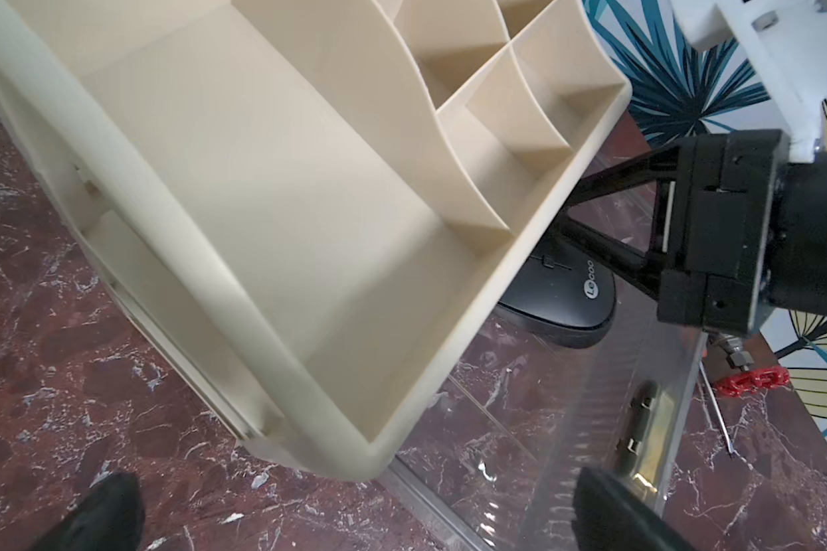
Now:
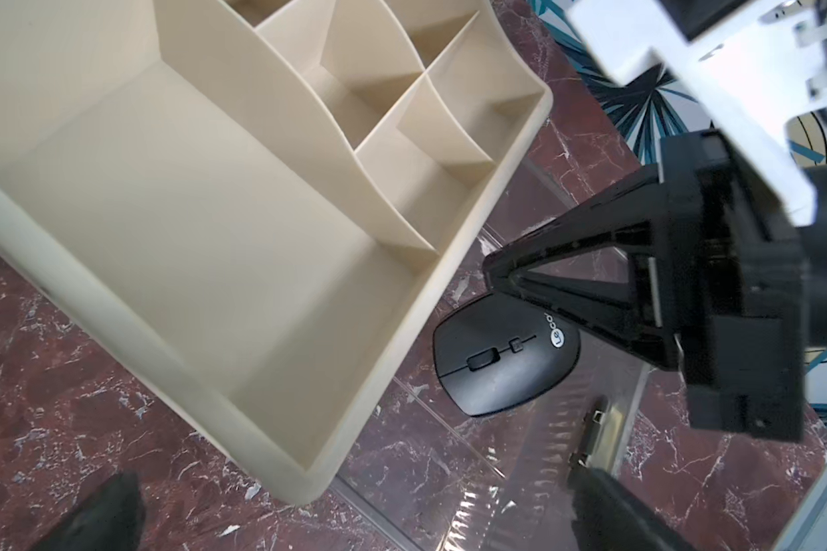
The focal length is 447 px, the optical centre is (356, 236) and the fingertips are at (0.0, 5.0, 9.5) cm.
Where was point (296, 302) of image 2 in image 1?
[360, 267]
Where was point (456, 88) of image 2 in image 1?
[532, 70]
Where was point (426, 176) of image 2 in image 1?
[494, 158]
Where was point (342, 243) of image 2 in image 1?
[406, 216]
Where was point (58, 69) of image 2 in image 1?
out of view
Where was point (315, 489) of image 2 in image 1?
[376, 464]
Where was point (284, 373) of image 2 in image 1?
[341, 341]
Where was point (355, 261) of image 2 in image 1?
[419, 238]
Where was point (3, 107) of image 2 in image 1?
[76, 19]
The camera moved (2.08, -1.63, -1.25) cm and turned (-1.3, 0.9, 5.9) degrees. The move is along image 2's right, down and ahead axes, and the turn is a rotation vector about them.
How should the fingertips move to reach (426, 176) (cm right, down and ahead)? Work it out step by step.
Match in image 1: (494, 158)
Lens distortion: small
With the camera's turn undone = (494, 158) rotated by (1.3, -0.9, -5.9) degrees = (478, 134)
Parallax in x = 478 − 426 = 52 px
Pixels from centre = 478 − 356 = 122 px
Depth = (focal length × move right − pixels from centre × move ahead) / parallax = (447 × 2.08 − 122 × (-1.25)) / 52 = (929.76 − (-152.5)) / 52 = 1082.26 / 52 = 20.8 cm
Right of the camera ≈ 3.2 cm
Down from the camera ≈ -2.6 cm
Offset = (right, down, depth) − fingertips = (3.2, -2.6, 20.8) − (0.0, 5.0, 9.5) = (3.2, -7.6, 11.3) cm
Would closing now pinch that exact spot? no
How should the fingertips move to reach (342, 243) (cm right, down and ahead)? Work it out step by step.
Match in image 1: (406, 216)
Lens distortion: small
With the camera's turn undone = (406, 216) rotated by (1.3, -0.9, -5.9) degrees = (396, 201)
Parallax in x = 396 − 342 = 54 px
Pixels from centre = 396 − 356 = 40 px
Depth = (focal length × move right − pixels from centre × move ahead) / parallax = (447 × 2.08 − 40 × (-1.25)) / 54 = (929.76 − (-50)) / 54 = 979.76 / 54 = 18.1 cm
Right of the camera = (x − centre x) × depth / focal length = (342 − 356) × 18.1 / 447 = -0.6 cm
Down from the camera = (y − centre y) × depth / focal length = (243 − 236) × 18.1 / 447 = 0.3 cm
Offset = (right, down, depth) − fingertips = (-0.6, 0.3, 18.1) − (0.0, 5.0, 9.5) = (-0.6, -4.7, 8.6) cm
Would closing now pinch that exact spot? no
